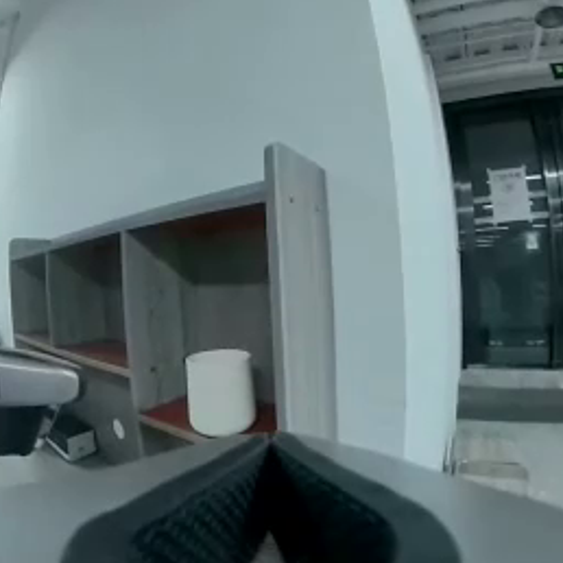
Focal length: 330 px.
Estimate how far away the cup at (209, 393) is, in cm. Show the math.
Real size ≈ 8.7 cm
Edge pixels: (185, 395), (253, 392)
Apparent size = sqrt((253 - 185)^2 + (395 - 392)^2) = 68 px
Depth = focal length * real size / apparent size = 330 * 8.7 / 68 = 42.2 cm
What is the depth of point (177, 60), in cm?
59.7
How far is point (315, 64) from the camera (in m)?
0.436
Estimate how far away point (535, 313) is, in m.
2.394
